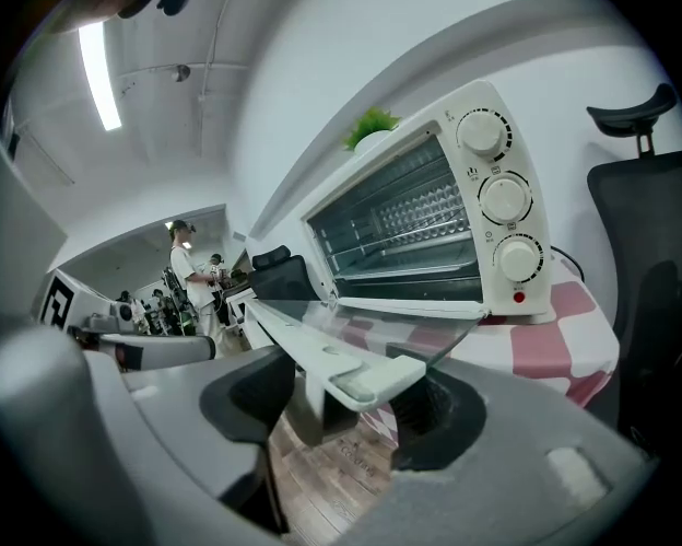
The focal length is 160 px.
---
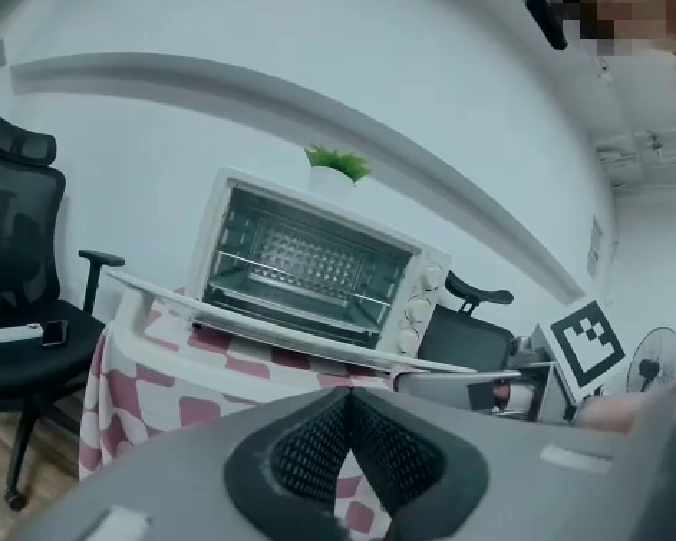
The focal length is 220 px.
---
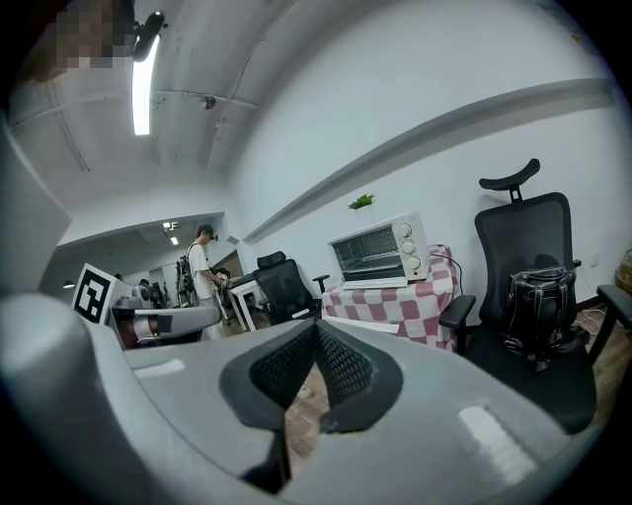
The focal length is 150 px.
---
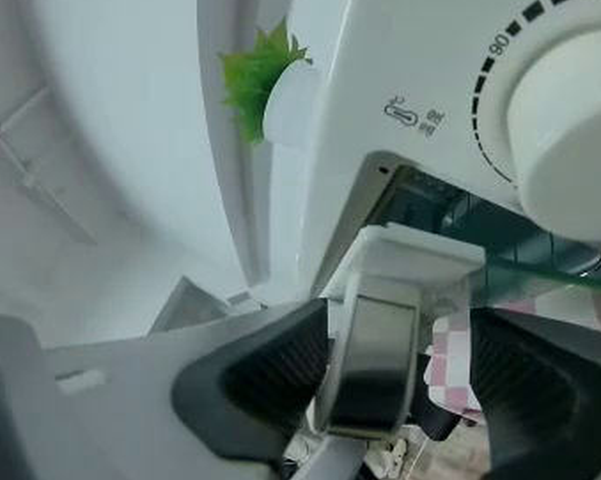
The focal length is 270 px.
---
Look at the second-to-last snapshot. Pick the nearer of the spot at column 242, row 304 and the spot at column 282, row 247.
the spot at column 242, row 304
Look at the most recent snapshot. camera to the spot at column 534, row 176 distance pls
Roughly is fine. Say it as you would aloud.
three centimetres
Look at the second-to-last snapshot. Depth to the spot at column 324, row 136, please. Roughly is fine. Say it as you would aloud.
one hundred four centimetres
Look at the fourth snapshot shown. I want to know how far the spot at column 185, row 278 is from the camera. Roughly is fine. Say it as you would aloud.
two hundred eighty-nine centimetres
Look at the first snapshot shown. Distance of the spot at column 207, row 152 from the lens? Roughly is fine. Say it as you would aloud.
one hundred ninety-three centimetres
